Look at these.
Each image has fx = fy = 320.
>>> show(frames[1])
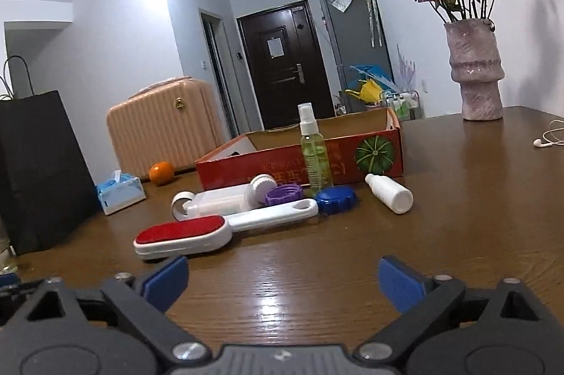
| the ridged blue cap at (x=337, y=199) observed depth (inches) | 14.9 |
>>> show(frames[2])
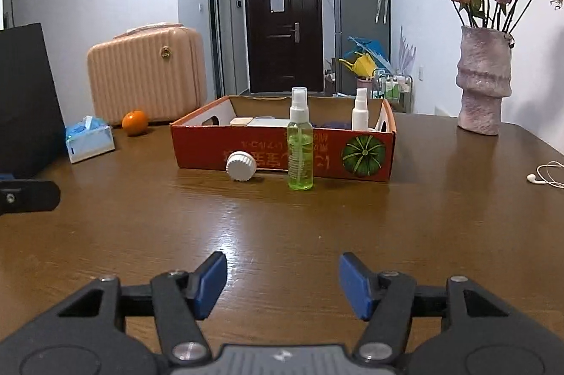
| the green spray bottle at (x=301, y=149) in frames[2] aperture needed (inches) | 1.2 |
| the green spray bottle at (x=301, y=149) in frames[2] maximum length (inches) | 5.1 |
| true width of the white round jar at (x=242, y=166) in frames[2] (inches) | 1.6 |
